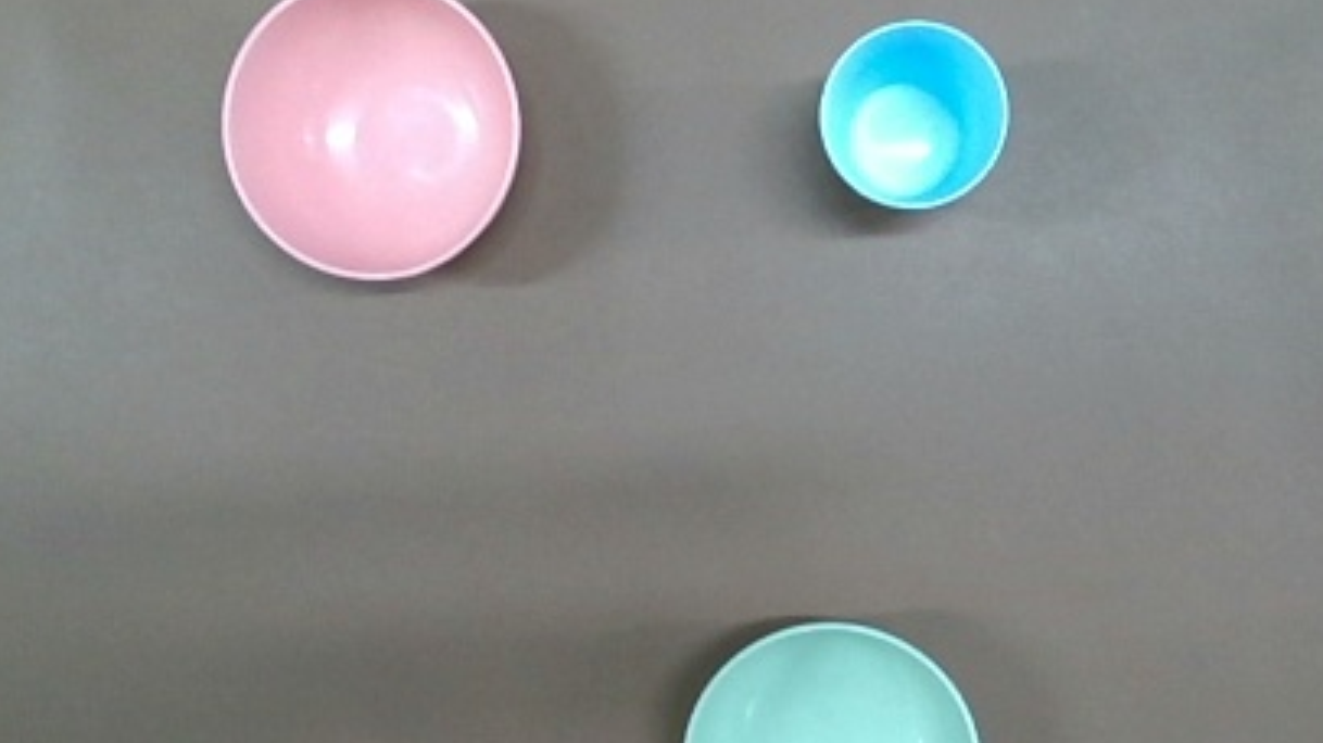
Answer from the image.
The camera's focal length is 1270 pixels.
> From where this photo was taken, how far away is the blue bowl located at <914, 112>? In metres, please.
0.584
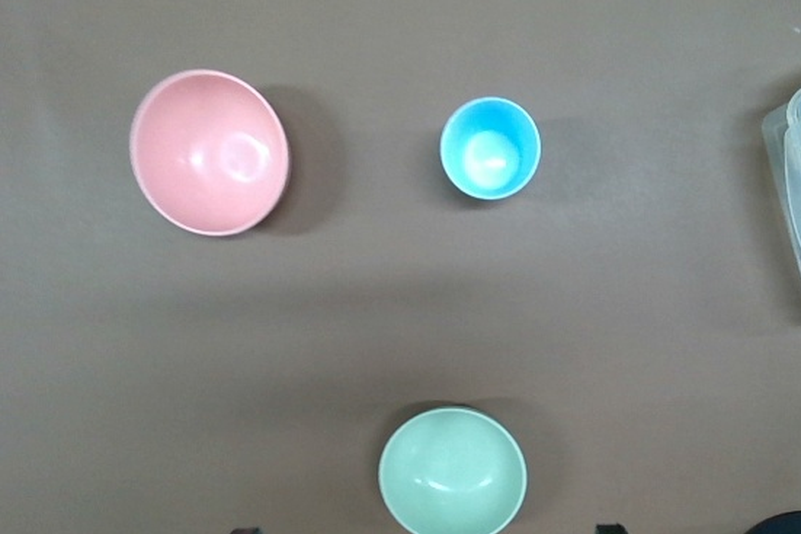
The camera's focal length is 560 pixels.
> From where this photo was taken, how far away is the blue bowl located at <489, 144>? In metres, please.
0.500
